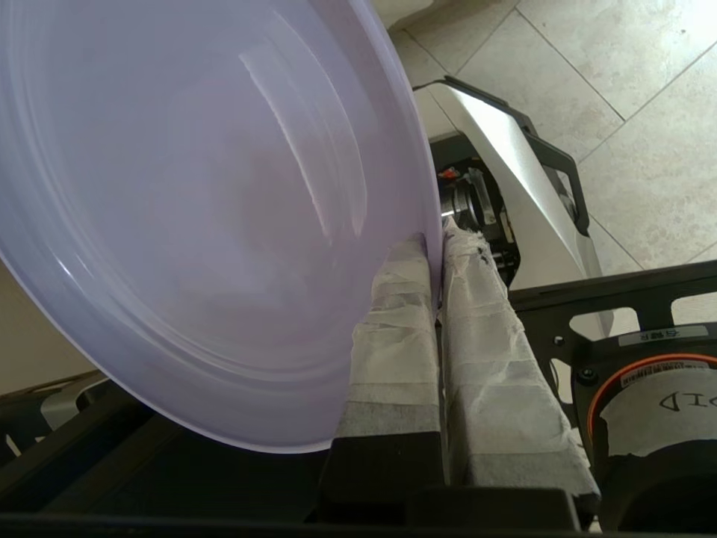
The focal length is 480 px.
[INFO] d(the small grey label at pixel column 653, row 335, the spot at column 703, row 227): 999 millimeters
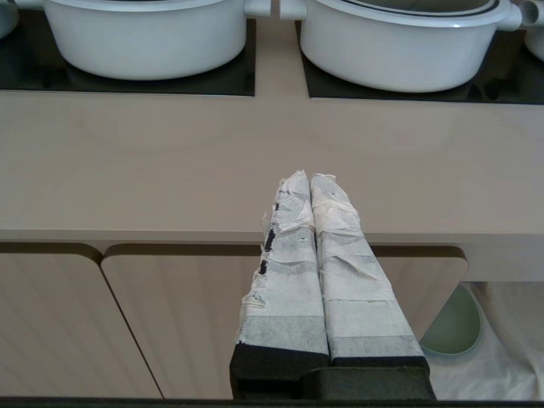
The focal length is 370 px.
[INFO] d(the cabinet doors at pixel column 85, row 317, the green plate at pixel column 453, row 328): 680 millimeters
